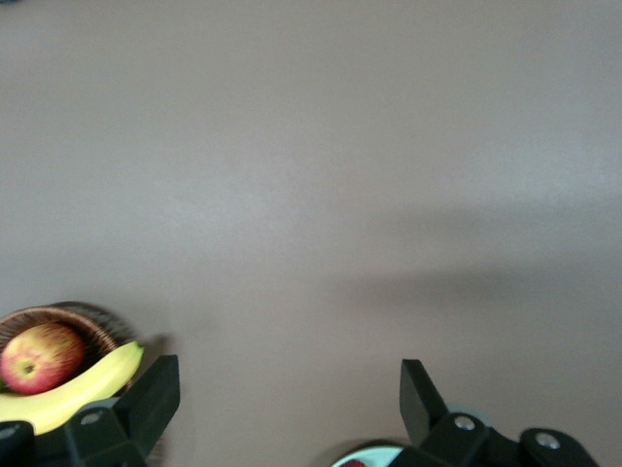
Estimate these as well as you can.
Compared with the fingertips, the apple sits off to the side by 11 inches left.
To point right at the banana, I need to shift 9 inches left and 5 inches down.
In the pointing direction, the distance still to close between the jaws and the apple is 9 inches.
Along the tool axis, the banana sits beyond the tool tip by 9 inches.
